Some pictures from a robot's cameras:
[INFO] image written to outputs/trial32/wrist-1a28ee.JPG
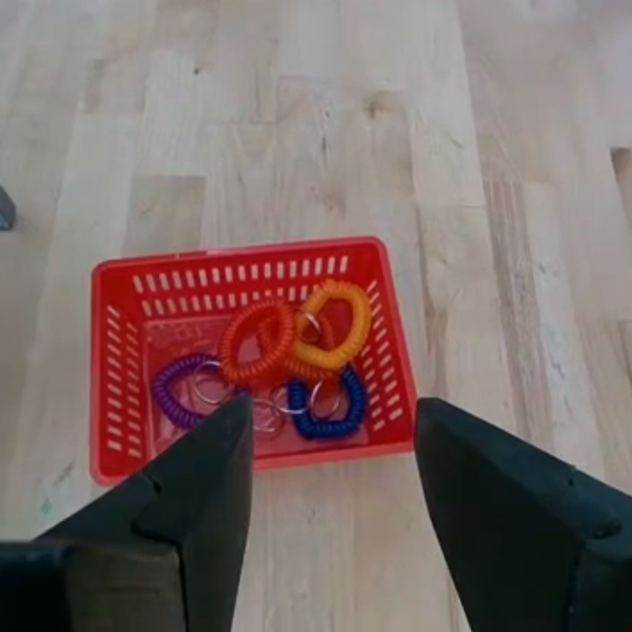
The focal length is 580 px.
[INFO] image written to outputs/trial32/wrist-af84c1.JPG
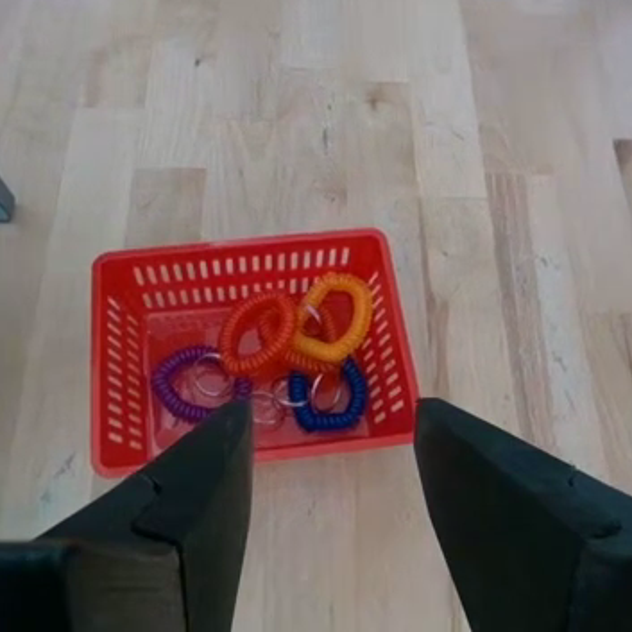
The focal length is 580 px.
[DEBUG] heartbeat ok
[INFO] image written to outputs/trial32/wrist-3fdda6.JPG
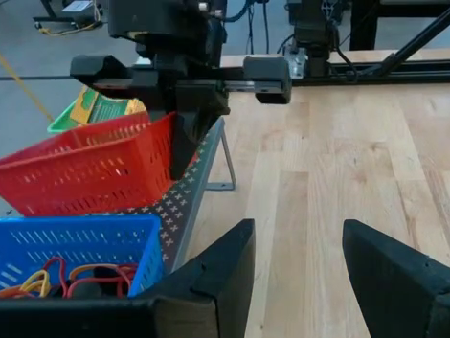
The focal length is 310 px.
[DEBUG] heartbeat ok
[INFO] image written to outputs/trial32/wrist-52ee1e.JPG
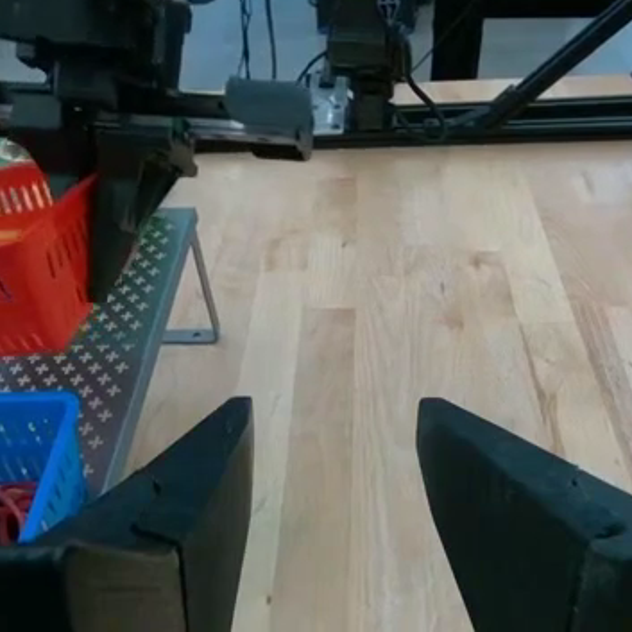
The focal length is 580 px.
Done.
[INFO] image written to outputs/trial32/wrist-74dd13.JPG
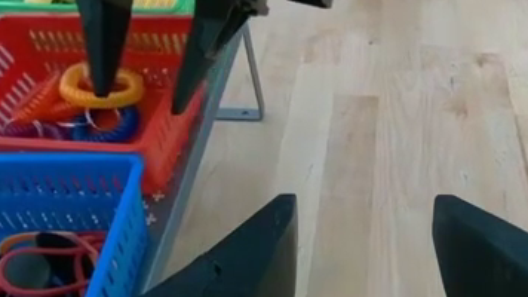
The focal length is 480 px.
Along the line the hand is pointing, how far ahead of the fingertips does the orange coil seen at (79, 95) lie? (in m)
Looks like 0.199 m.
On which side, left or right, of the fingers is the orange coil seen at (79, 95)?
Left, I think.
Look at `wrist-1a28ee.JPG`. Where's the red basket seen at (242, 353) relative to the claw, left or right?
The red basket seen at (242, 353)? left.
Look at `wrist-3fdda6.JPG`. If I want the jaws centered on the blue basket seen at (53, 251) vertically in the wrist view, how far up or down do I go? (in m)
You need 0.092 m down.
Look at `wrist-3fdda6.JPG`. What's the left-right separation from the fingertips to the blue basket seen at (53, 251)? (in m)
Maybe 0.194 m left.
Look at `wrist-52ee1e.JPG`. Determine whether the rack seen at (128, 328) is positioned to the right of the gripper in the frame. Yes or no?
No.
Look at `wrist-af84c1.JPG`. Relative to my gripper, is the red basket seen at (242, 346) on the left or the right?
Left.
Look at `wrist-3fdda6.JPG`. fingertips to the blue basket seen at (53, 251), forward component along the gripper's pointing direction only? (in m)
0.123 m in the pointing direction.
